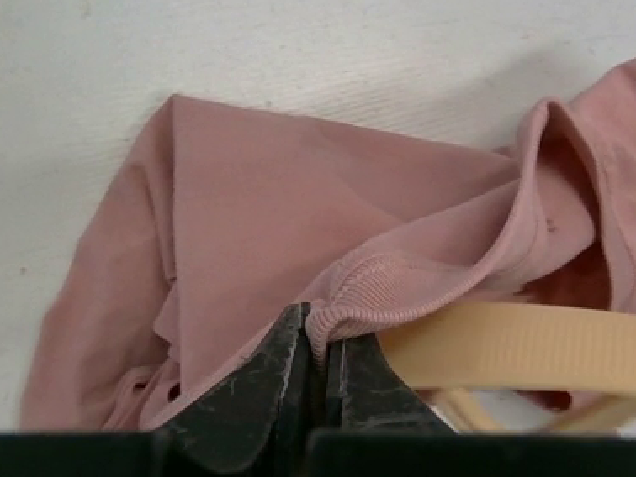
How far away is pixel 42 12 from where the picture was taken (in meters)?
0.29

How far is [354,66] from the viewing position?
1.066 ft

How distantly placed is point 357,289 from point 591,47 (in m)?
0.28

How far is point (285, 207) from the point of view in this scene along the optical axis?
27.1 centimetres

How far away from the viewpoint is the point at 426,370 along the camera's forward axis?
12.7 centimetres

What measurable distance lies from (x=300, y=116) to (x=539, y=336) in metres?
0.19

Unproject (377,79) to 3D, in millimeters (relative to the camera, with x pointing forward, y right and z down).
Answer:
(328, 30, -79)

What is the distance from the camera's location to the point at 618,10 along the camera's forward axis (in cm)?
35.7

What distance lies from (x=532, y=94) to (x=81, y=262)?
0.784ft

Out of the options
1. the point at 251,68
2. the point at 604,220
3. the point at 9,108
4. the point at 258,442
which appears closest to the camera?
the point at 258,442

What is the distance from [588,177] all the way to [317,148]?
113 mm

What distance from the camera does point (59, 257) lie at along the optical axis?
0.974ft

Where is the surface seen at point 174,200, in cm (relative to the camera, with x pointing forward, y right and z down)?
(26.8, -5.7, -1.5)

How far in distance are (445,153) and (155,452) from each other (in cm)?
27.9

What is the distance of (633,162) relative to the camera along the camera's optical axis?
265 millimetres

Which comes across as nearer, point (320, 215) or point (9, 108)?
point (320, 215)

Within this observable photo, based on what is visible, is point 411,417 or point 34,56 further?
point 34,56

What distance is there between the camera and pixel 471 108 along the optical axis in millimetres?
339

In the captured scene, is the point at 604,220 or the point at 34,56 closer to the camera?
the point at 604,220

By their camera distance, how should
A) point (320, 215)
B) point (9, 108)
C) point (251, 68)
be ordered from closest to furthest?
point (320, 215) → point (9, 108) → point (251, 68)

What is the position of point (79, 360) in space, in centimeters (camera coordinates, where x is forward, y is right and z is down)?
(27.6, -9.8, 5.0)

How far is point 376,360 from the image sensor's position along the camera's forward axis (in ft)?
0.36
